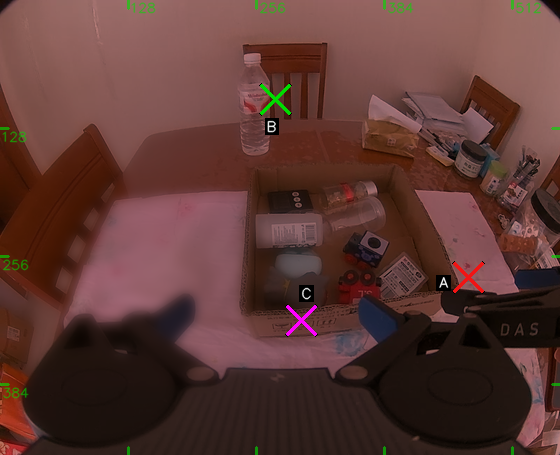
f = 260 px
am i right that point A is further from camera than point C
yes
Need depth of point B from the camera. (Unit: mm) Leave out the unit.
1133
